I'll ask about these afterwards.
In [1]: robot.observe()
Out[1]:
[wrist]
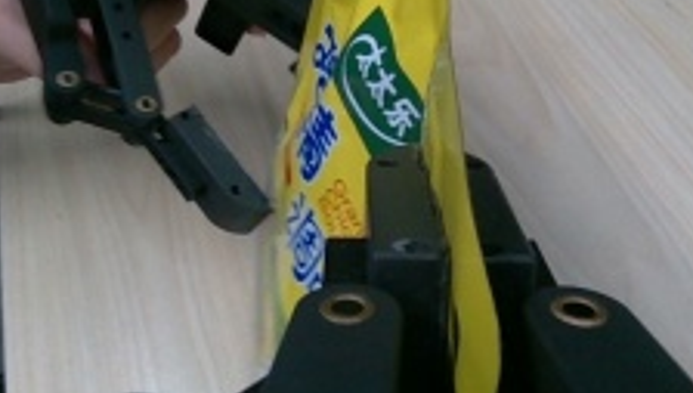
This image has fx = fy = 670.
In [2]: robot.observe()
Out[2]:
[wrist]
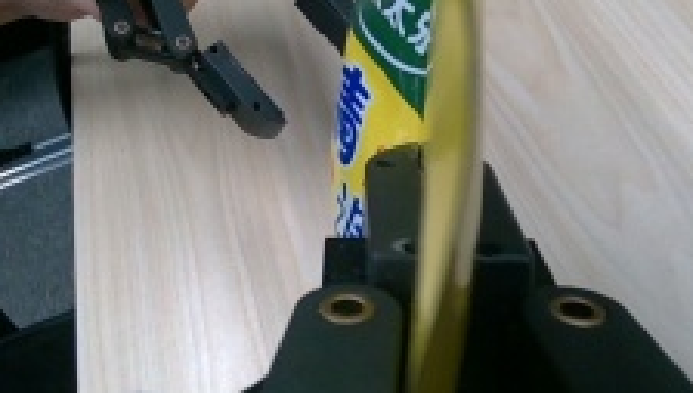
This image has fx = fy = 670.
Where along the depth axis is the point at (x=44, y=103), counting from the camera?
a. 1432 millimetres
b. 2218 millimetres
a.

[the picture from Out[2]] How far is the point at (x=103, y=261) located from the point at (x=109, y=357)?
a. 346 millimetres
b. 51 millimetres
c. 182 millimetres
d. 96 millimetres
b.

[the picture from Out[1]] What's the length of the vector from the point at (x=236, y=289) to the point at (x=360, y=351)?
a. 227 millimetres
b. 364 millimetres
a.

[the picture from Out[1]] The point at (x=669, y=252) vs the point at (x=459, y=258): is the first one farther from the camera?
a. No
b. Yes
b.

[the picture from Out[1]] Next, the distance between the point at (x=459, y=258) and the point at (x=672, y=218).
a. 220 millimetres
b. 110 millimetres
a.

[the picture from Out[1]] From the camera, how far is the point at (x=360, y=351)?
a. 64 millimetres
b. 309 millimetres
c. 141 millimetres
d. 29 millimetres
a.

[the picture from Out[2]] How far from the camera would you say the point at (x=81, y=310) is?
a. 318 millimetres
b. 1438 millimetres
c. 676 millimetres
a.

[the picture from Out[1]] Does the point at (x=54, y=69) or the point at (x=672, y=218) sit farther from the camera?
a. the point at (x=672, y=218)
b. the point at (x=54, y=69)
a.

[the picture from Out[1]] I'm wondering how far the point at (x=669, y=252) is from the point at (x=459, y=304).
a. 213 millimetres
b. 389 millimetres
a.

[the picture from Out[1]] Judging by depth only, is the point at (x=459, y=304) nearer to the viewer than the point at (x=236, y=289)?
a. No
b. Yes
b.

